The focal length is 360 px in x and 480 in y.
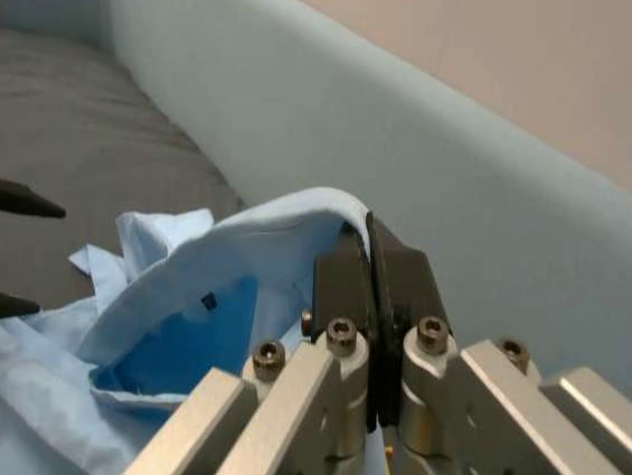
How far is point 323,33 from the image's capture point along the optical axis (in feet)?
2.63

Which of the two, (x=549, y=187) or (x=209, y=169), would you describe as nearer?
(x=549, y=187)

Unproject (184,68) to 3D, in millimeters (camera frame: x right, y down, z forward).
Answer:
(-385, -369, 1081)

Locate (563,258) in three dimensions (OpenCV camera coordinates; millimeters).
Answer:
(377, 23, 540)

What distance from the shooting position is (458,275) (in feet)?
2.10

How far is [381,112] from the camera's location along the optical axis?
0.71 m

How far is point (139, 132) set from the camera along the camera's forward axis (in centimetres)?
97.0

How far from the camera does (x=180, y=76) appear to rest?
109.2 cm

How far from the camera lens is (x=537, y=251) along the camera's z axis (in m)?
0.56

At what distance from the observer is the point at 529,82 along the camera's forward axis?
0.64 m

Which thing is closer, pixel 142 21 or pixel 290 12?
pixel 290 12

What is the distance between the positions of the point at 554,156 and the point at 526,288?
0.17m

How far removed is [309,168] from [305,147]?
0.04m

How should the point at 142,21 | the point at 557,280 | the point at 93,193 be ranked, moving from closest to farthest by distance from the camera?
the point at 557,280 < the point at 93,193 < the point at 142,21

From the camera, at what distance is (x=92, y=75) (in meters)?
1.12

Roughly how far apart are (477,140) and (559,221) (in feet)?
0.53

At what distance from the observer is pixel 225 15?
0.96 meters

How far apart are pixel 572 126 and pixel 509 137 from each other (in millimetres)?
111

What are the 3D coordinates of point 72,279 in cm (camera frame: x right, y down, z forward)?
(-38.1, 4.9, 57.8)

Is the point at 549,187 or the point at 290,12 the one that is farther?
the point at 290,12

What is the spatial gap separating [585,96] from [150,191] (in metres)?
0.84

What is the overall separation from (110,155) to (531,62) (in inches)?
34.65

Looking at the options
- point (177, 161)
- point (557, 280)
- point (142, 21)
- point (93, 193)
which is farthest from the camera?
point (142, 21)
